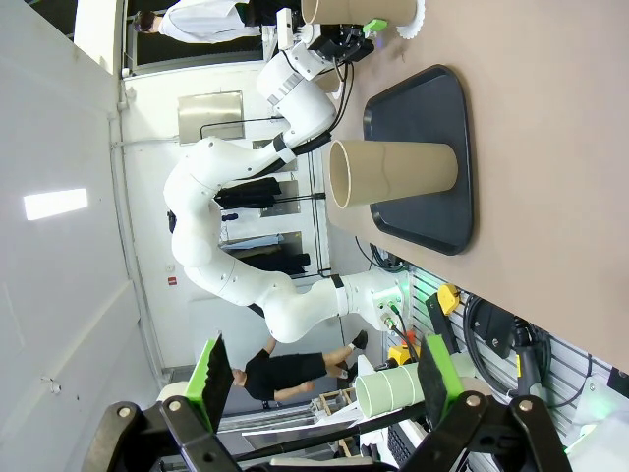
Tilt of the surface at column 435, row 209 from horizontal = 1 degree
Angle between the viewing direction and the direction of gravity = 78 degrees
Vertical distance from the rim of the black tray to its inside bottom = 1.2 cm
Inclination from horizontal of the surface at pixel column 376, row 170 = 84 degrees
